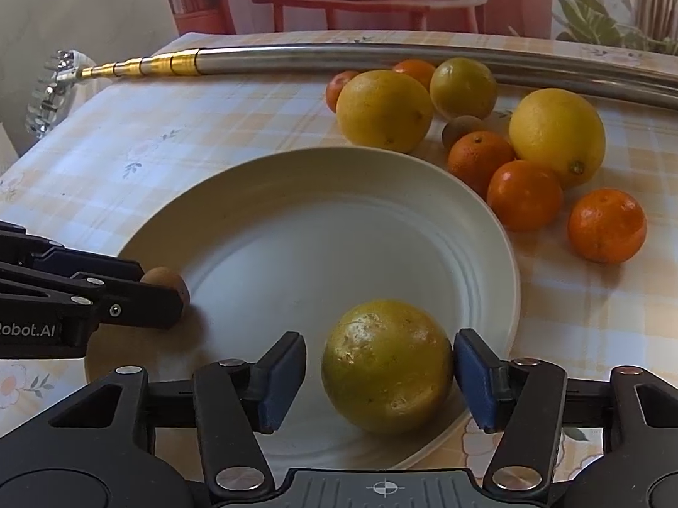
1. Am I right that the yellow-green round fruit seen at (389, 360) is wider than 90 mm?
No
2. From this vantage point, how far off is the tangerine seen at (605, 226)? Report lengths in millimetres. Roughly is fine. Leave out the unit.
201
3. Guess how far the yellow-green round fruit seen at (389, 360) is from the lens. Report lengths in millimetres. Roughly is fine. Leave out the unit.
124
